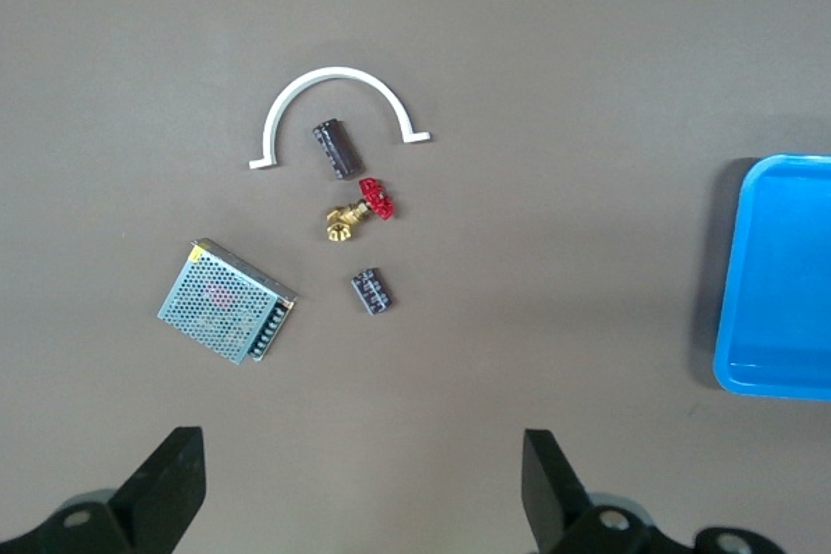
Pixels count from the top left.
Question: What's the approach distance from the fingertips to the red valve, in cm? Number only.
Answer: 41.7

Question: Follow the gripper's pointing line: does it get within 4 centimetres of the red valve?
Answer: nope

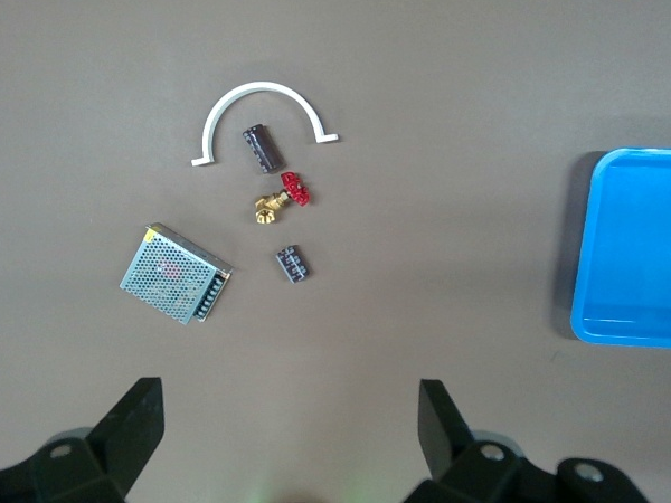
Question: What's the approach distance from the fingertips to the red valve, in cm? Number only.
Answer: 41.2

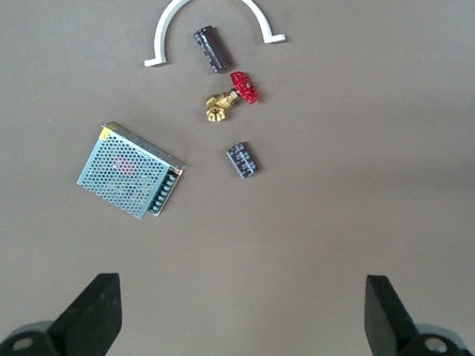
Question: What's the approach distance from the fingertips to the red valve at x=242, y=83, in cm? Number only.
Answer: 40.8

